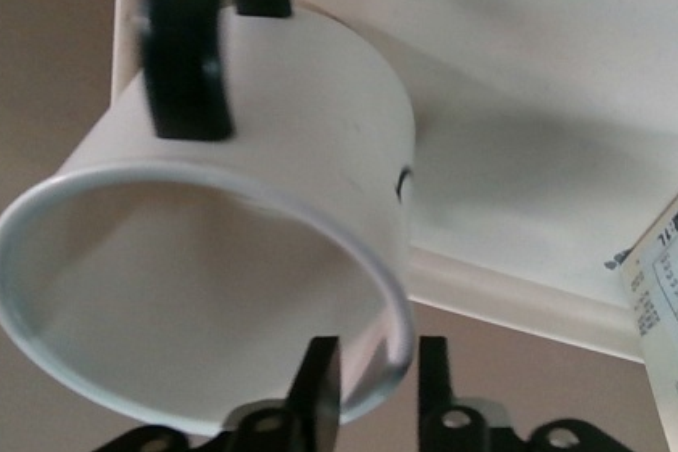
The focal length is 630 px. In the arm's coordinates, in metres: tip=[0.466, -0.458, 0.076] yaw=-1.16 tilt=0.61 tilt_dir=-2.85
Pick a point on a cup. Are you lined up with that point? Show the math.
Cup: at (223, 224)
Going straight down, the gripper lands at: (379, 374)
Error right in the image ≈ -0.061 m
Error up in the image ≈ -0.004 m
Image right, in the arm's axes = (cos(yaw), sin(yaw)) = (cos(-1.16), sin(-1.16)) = (0.399, -0.917)
Image up, in the arm's axes = (-sin(yaw), cos(yaw)) = (0.917, 0.399)
Move = error right × image right + error up × image up = -0.061 × (0.399, -0.917) + (-0.004) × (0.917, 0.399) = (-0.028, 0.054) m
Target = tip + move = (0.466, -0.458) + (-0.028, 0.054) = (0.438, -0.404) m
Distance to move = √((-0.028)² + 0.054²) = 0.061 m
Lined up (within 0.02 m)? 0.061 ≥ 0.02, so no
